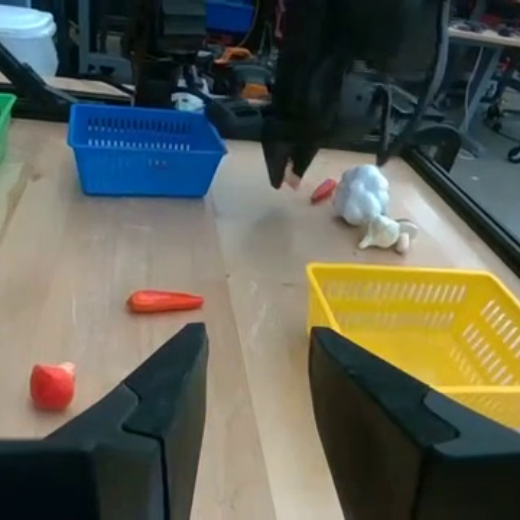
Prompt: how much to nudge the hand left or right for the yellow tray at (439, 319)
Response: 6 in right.

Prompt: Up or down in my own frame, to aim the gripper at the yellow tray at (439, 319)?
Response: Down.

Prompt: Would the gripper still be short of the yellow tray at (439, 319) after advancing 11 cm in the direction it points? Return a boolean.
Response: True

